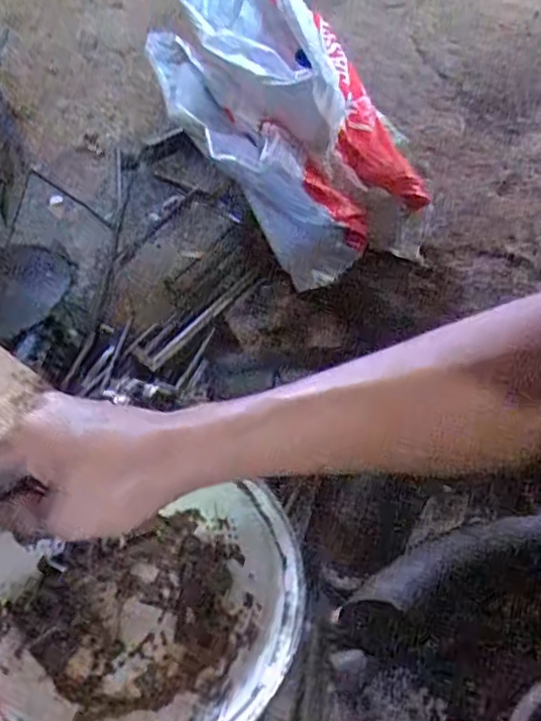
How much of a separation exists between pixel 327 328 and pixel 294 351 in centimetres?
6.3

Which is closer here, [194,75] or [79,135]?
[194,75]

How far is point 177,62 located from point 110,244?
27.8cm

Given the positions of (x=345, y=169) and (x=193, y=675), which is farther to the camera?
(x=345, y=169)

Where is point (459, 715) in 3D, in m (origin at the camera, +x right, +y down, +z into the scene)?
(0.142, 0.266, 0.471)

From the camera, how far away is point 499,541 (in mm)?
527

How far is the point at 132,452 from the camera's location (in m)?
0.324

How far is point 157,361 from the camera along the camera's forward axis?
64.9 centimetres

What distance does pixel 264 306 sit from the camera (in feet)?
2.415

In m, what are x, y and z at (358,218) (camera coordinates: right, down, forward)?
(0.103, -0.165, 0.710)

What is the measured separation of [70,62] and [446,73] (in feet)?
2.346

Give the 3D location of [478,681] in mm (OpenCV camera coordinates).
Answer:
(162, 249, 486)

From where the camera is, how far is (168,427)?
32.6cm

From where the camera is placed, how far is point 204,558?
0.507 meters

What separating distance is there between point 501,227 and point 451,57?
558 mm

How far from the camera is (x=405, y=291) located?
0.762 m

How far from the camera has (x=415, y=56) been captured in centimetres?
117.3

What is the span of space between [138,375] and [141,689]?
0.281m

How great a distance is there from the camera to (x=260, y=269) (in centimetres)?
75.7

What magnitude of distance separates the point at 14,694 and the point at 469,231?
2.392ft

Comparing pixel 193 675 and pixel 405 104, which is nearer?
pixel 193 675

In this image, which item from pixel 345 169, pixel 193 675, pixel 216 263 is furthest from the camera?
pixel 216 263

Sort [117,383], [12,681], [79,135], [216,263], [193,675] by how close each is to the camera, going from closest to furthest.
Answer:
1. [12,681]
2. [193,675]
3. [117,383]
4. [216,263]
5. [79,135]
